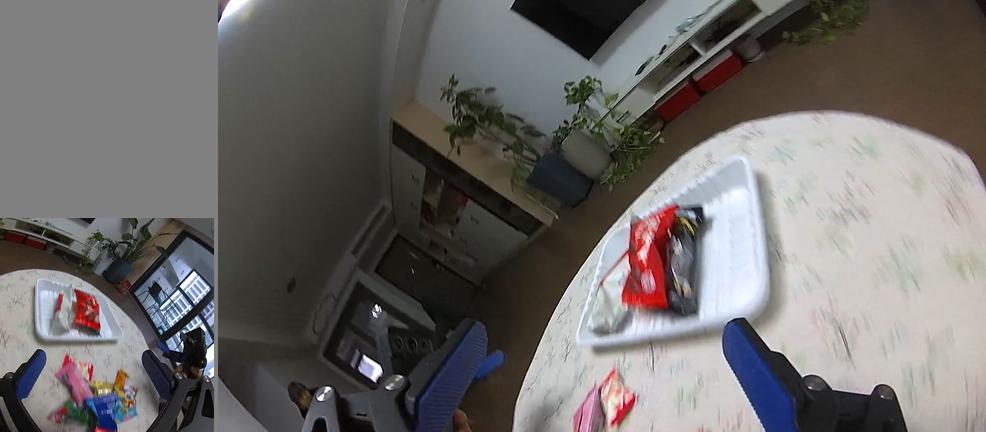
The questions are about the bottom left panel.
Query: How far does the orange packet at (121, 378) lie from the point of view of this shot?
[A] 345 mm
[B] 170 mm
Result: [A]
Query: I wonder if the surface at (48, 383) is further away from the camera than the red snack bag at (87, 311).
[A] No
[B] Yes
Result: [A]
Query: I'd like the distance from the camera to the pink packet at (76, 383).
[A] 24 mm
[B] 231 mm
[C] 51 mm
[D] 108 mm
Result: [B]
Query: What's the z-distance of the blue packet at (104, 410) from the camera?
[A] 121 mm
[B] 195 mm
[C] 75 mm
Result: [B]
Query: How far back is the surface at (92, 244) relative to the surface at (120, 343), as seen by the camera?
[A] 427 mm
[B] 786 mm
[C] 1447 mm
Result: [C]
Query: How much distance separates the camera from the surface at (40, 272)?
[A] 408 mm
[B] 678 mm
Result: [A]
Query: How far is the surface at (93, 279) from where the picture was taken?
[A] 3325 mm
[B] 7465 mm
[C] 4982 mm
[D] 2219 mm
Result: [D]
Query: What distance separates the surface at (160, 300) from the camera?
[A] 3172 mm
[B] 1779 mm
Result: [A]
